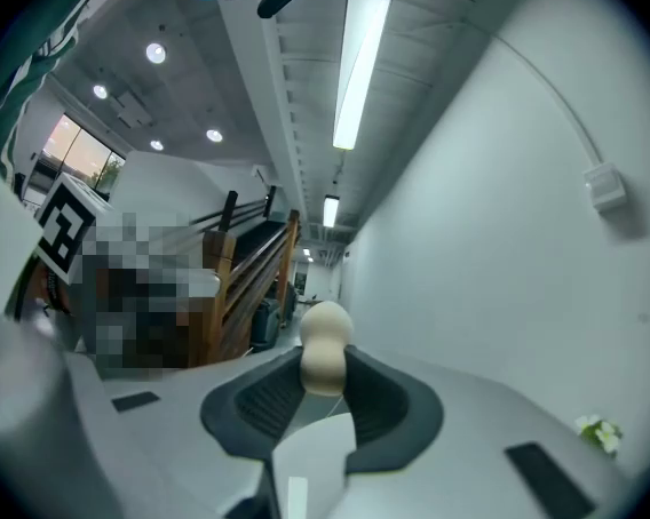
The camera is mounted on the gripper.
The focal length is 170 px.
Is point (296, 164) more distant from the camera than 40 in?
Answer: Yes.
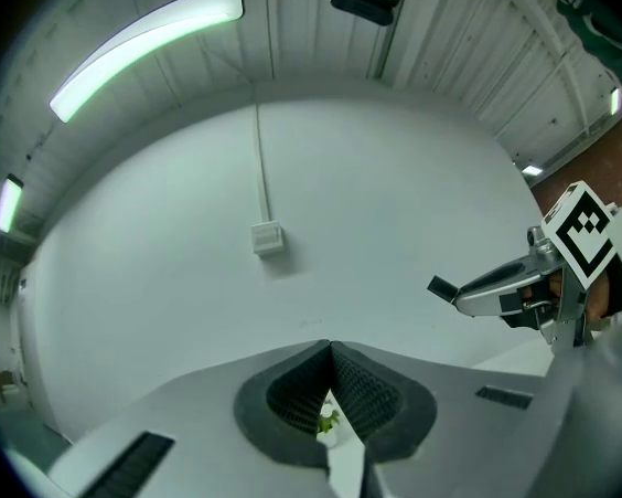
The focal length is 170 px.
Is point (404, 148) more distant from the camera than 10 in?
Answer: Yes.
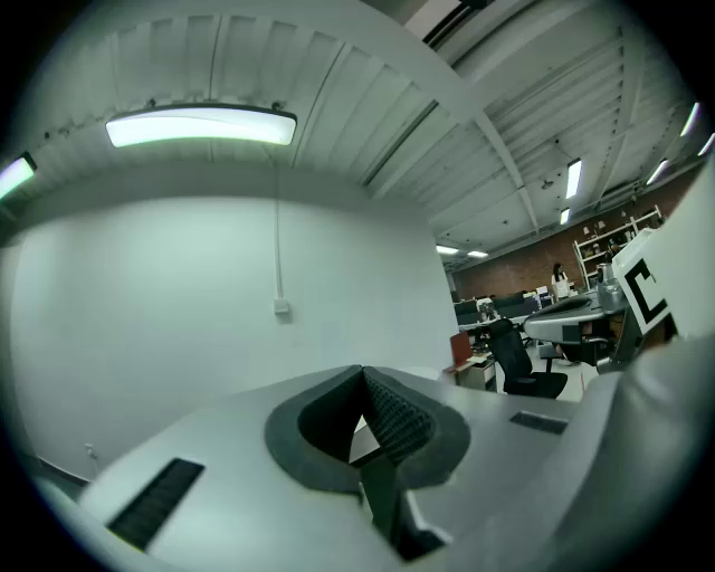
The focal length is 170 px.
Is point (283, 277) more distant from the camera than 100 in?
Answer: No.
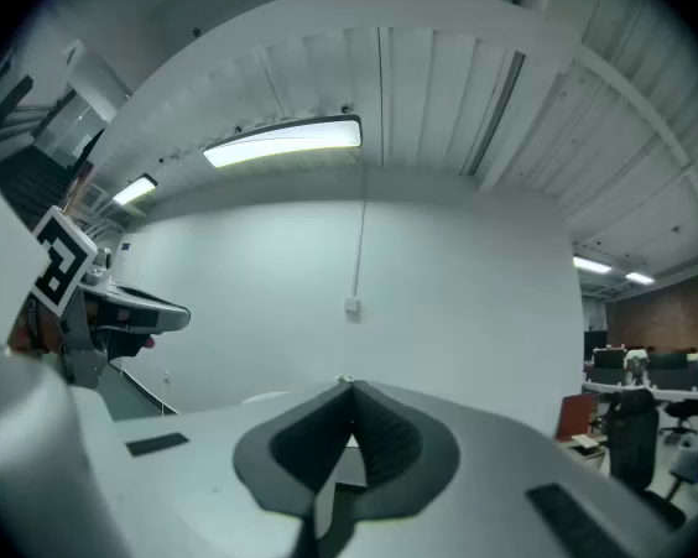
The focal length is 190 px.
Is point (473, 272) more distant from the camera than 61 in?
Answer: No.
